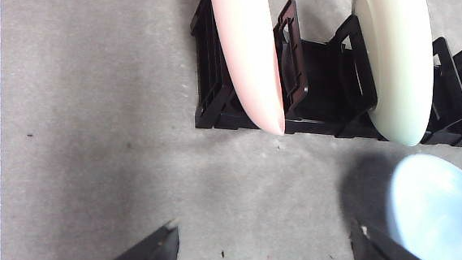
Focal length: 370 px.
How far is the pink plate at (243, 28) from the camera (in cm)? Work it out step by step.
Physical size ≈ 3.7 cm
Edges: (221, 44), (274, 35)
Size in the image = √((274 − 221)² + (44 − 35)²) = 54 px
Depth = focal length × physical size ÷ size in the image = 370 × 3.7 ÷ 54 = 25.4 cm
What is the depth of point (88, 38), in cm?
33.9
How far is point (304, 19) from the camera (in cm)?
47.2
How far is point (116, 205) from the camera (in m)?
0.30
